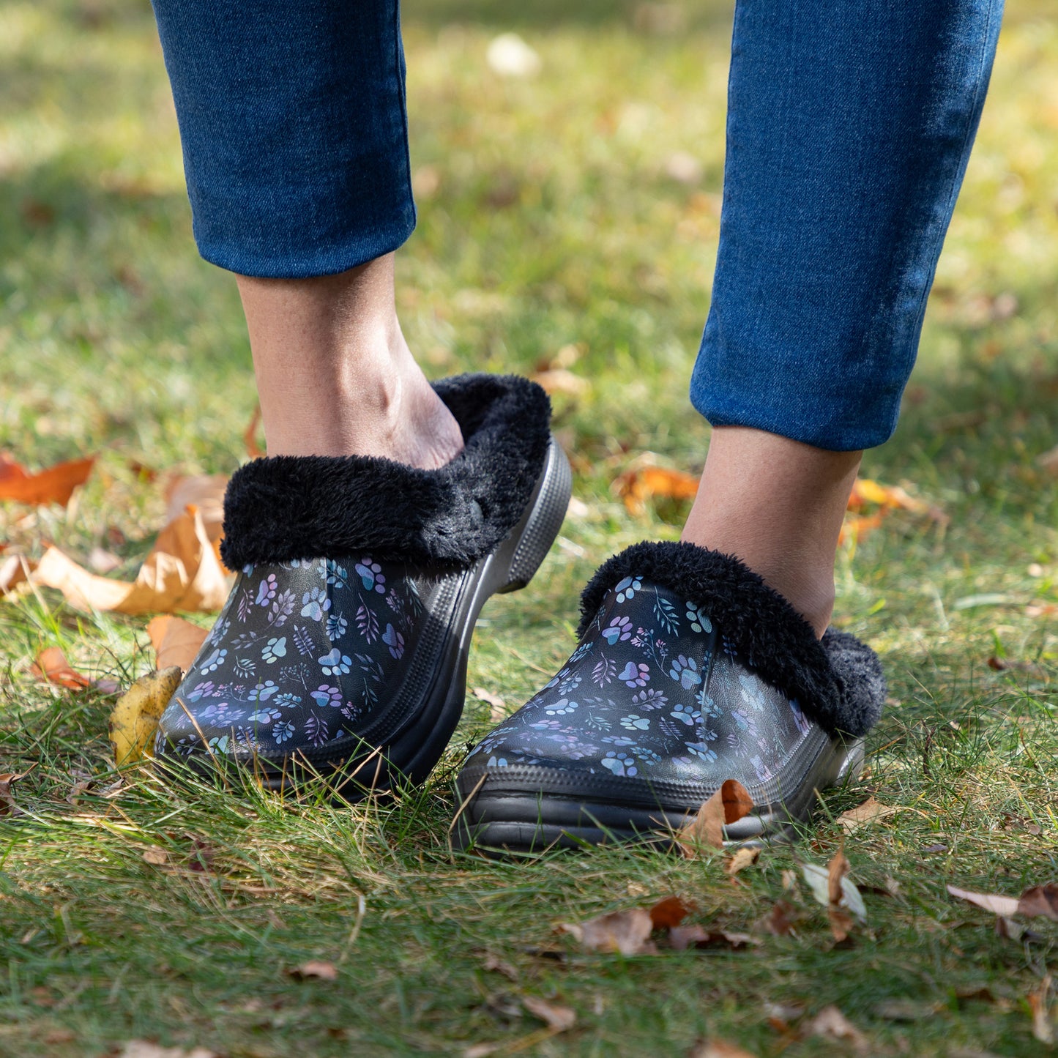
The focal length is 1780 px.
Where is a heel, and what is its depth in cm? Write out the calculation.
Pixel: (541, 520)
Opposite edges: (514, 591), (565, 453)
Span in the image = sqrt((565 - 514)^2 + (591 - 453)^2) = 147 px
Physical span: about 8.3 cm
Depth = focal length * physical span / span in the image = 1780 * 8.3 / 147 = 100.5 cm
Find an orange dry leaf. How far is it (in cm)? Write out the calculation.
Pixel: (157, 578)
Opposite edges: (32, 582), (222, 567)
Span in the image = sqrt((222 - 32)^2 + (582 - 567)^2) = 191 px
Physical span: about 11.5 cm
Depth = focal length * physical span / span in the image = 1780 * 11.5 / 191 = 107.2 cm
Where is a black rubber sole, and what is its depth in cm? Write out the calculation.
Pixel: (618, 818)
Opposite edges: (456, 824), (856, 777)
Span in the image = sqrt((856 - 456)^2 + (824 - 777)^2) = 403 px
Physical span: about 17.8 cm
Depth = focal length * physical span / span in the image = 1780 * 17.8 / 403 = 78.6 cm
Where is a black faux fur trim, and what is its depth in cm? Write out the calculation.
Pixel: (399, 492)
Opposite edges: (221, 546), (545, 444)
Span in the image = sqrt((545 - 221)^2 + (546 - 444)^2) = 340 px
Physical span: about 16.8 cm
Depth = focal length * physical span / span in the image = 1780 * 16.8 / 340 = 88.0 cm
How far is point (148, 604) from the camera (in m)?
1.073
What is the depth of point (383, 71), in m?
0.865
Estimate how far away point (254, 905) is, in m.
0.755
